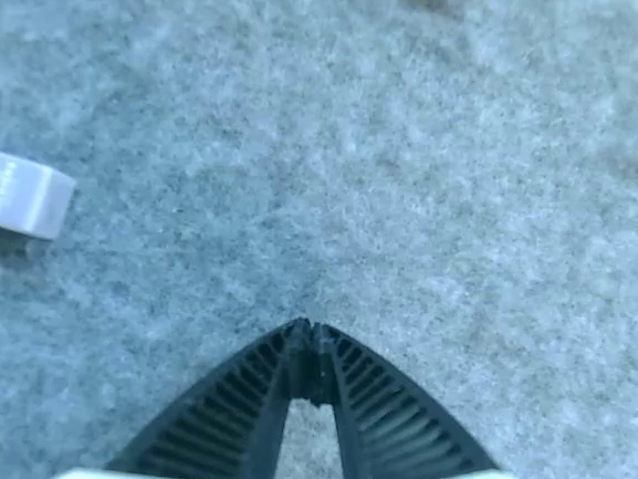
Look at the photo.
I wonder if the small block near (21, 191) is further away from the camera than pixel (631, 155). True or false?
false
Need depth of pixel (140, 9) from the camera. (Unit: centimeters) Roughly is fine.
14 cm
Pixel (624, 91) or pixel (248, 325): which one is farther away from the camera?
pixel (624, 91)
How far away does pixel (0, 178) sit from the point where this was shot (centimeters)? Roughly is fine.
11 cm
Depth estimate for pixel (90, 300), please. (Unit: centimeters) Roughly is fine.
13 cm
